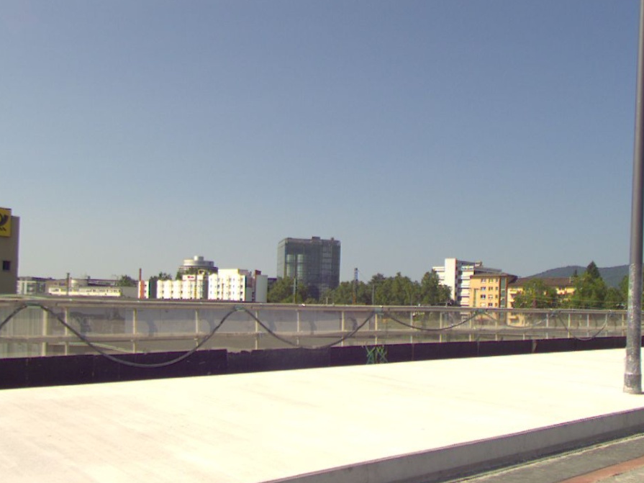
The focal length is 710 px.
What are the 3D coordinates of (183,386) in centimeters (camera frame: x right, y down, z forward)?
(-190, 191, 958)

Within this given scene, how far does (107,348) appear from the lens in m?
10.7

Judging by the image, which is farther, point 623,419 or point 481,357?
point 481,357

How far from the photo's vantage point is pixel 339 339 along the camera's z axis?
46.1ft

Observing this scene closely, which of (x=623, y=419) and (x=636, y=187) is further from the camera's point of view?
(x=636, y=187)

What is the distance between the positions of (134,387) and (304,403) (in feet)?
8.07

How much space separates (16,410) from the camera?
744cm

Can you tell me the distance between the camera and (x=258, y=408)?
8145mm

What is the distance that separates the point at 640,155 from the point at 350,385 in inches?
218

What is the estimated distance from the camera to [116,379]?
35.1 ft

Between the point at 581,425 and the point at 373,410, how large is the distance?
7.96 ft

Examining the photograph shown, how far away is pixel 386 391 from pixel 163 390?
307 centimetres

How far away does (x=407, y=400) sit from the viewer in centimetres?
914

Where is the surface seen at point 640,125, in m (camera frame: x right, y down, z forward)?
(4.79, -1.65, 11.20)

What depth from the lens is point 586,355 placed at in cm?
1711

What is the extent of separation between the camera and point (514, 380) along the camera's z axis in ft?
38.3

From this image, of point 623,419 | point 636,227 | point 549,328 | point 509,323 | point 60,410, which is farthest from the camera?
point 549,328

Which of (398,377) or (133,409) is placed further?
(398,377)

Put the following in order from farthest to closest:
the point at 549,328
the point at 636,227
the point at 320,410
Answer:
the point at 549,328 → the point at 636,227 → the point at 320,410

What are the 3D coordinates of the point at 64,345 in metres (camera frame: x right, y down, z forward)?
(-3.78, 1.46, 10.23)

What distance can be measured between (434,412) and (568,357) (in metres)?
9.39

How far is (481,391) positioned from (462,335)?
6713mm

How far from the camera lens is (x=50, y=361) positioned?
33.0ft
